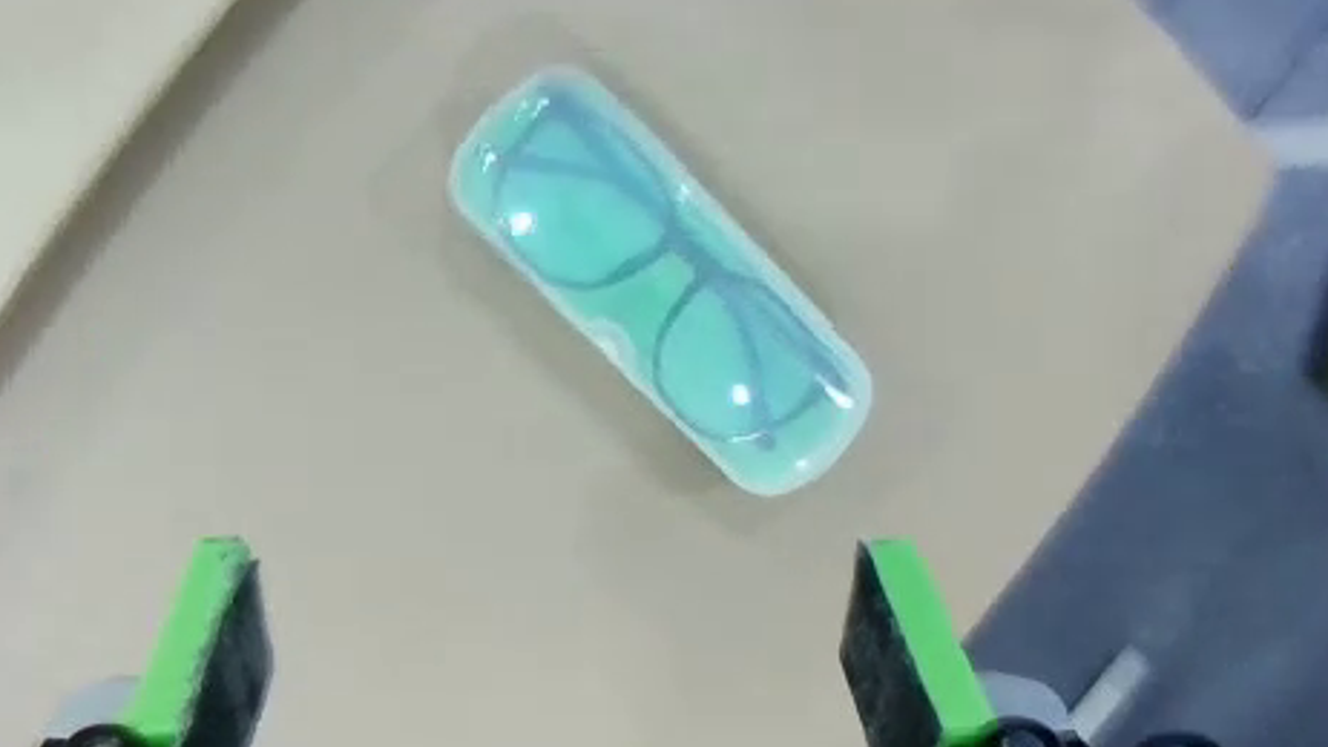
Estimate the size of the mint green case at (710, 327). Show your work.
Real size: about 16.1 cm
Edge pixels: (490, 107), (837, 455)
Apparent size = sqrt((837 - 490)^2 + (455 - 107)^2) = 491 px
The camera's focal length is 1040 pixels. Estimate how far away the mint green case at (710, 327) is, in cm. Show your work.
Distance from the camera = focal length * real size / apparent size = 1040 * 16.1 / 491 = 34.1 cm
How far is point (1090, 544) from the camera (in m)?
1.349
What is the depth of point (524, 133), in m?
0.324
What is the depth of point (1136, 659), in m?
1.342
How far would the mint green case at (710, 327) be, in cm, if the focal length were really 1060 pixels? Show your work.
Distance from the camera = focal length * real size / apparent size = 1060 * 16.1 / 491 = 34.8 cm
